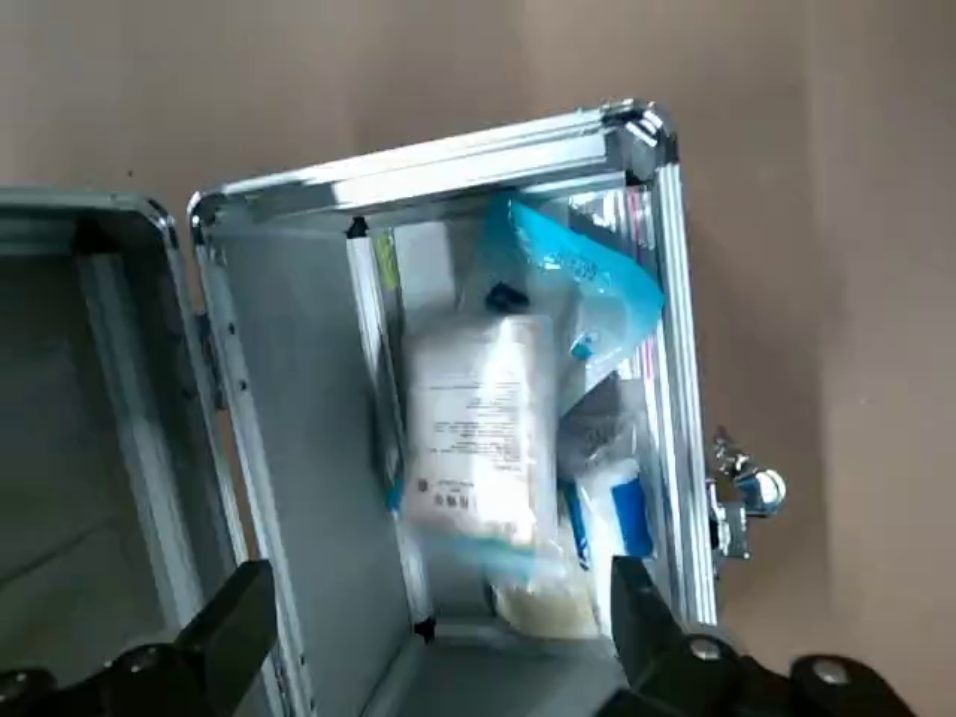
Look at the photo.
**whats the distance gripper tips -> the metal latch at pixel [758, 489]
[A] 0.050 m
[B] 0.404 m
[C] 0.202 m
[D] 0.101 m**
[D]

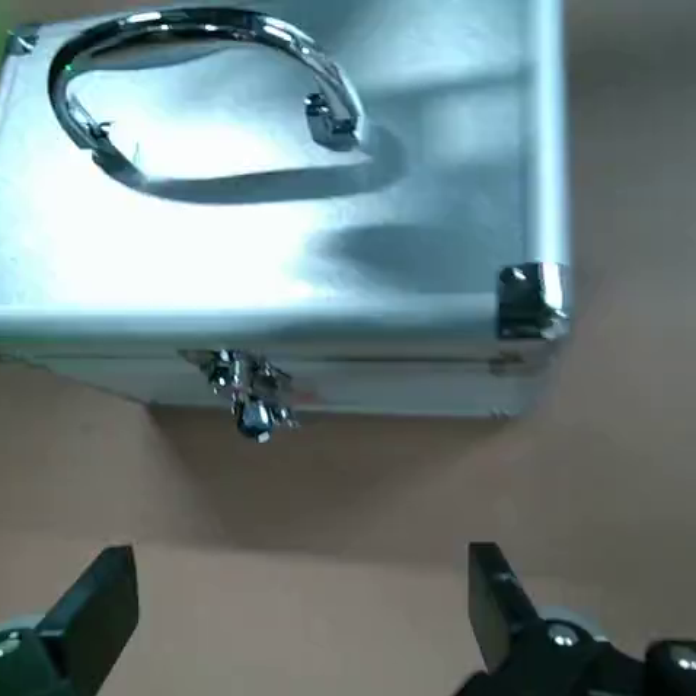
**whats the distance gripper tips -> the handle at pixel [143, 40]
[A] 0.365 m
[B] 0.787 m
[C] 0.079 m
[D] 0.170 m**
[D]

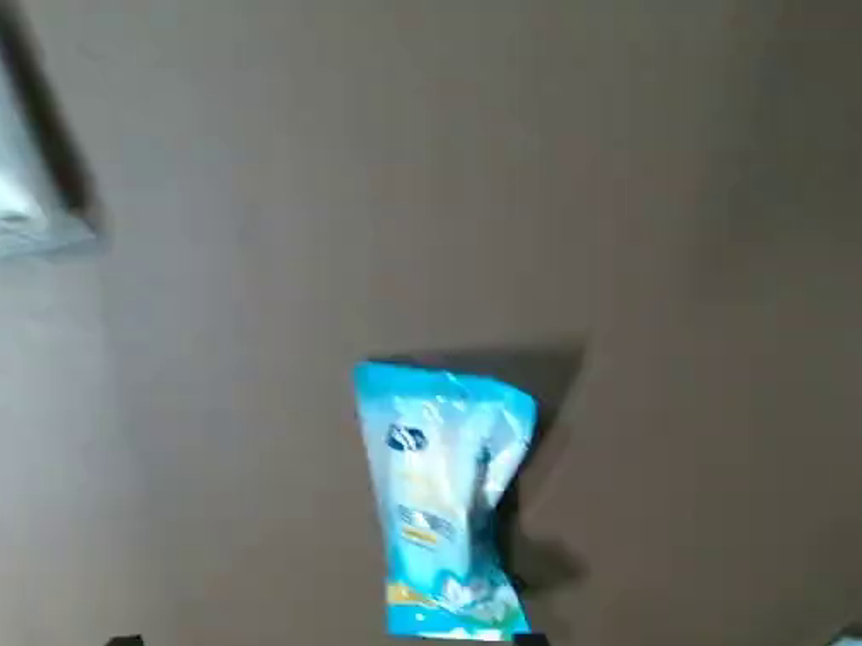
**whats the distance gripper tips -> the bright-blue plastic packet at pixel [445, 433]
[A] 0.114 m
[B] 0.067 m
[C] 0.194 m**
[C]

